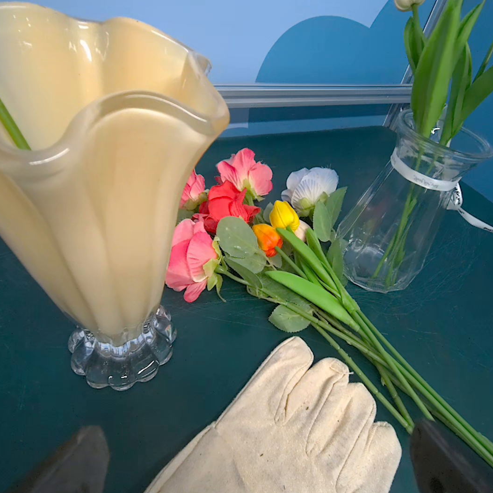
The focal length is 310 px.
Input: If the glove were perfectly sharp in this shot, would any blur on the amber vase come from it being in front of the focus or behind the focus?
Output: in front of the focus
Input: To swap the amber vase and the glove, which way should someone at the camera slide the glove, left or right?
Output: left
Input: Which direction should a lid resting on the amber vase be shifted in the image to cover the glove instead, left or right?
Output: right
Input: Stretching a string straight from the camera to each, which of the amber vase or the glove needs more string?
Output: the glove
